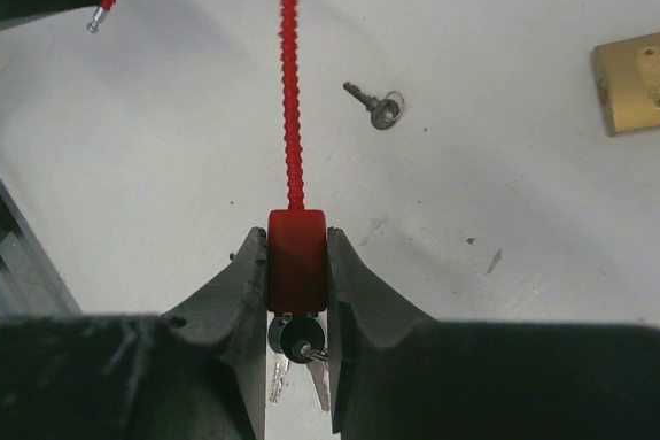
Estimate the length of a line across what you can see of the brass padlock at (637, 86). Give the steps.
Physical span ~ 4.6 cm
Endpoints: (629, 39), (645, 127)
Span in pixels = sqrt((645 - 629)**2 + (127 - 39)**2) = 89 px
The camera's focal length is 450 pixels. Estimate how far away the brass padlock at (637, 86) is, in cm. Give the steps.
Distance from the camera = focal length * physical span / span in pixels = 450 * 4.6 / 89 = 23.3 cm
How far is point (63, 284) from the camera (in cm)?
34.1
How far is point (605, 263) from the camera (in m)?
0.225
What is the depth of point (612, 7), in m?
0.242
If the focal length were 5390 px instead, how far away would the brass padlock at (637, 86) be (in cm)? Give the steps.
Distance from the camera = focal length * physical span / span in pixels = 5390 * 4.6 / 89 = 278.6 cm
